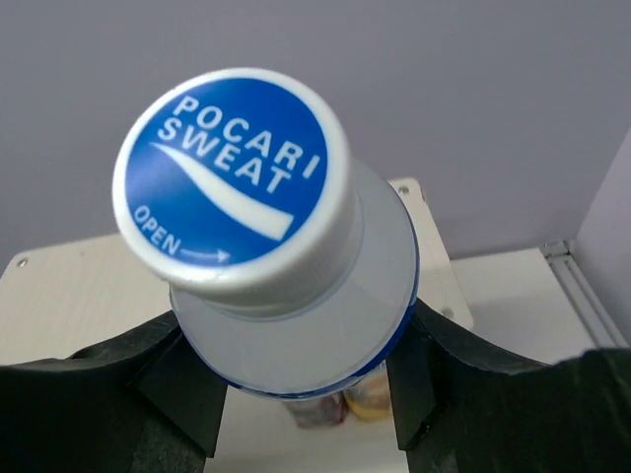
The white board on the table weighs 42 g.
Which is closest to the camera between the spot at (292, 206) and the spot at (72, 325)?
Answer: The spot at (292, 206) is nearer the lens.
Camera distance of the Pocari Sweat bottle @ (296, 296)?
Answer: Estimated at 0.07m.
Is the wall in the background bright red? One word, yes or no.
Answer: No
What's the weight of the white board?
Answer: The white board weighs 42 g.
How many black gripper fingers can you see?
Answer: There are two black gripper fingers in view.
Where along the depth axis is the spot at (286, 163), counting from the camera?
Answer: Roughly 0.06m from the viewpoint.
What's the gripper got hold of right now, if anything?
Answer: It's holding a Pocari Sweat bottle with a blue and white cap.
